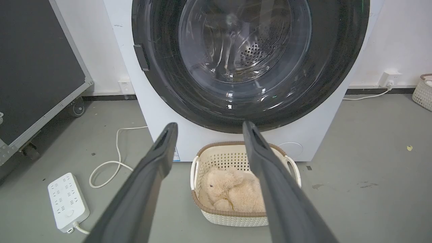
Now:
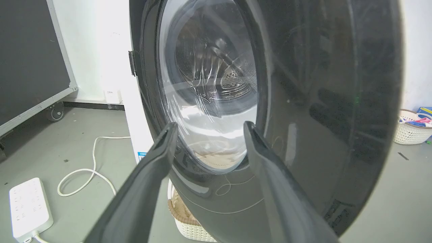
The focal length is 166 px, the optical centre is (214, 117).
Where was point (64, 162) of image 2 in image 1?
[91, 156]
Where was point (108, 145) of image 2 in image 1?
[129, 136]
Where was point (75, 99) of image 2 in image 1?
[93, 93]
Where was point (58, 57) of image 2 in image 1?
[69, 54]
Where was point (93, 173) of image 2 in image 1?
[120, 164]
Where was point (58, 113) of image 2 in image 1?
[80, 108]
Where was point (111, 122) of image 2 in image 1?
[129, 112]
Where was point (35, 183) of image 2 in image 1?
[69, 178]
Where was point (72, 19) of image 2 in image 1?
[75, 12]
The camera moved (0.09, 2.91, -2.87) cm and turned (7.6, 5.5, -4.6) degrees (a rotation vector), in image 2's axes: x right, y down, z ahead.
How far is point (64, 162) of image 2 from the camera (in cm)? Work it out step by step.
Same point in image 1: (91, 156)
Lens distortion: too large to triangulate
Depth by eye ≈ 72.8 cm
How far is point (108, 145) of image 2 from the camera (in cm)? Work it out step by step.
Same point in image 1: (129, 136)
Lens distortion: small
With the camera's turn undone = (129, 136) rotated by (-7.6, -5.5, 4.6) degrees = (103, 152)
Shift in y = 152 − 145 = 7 px, too small to triangulate
Depth by eye ≈ 84.0 cm
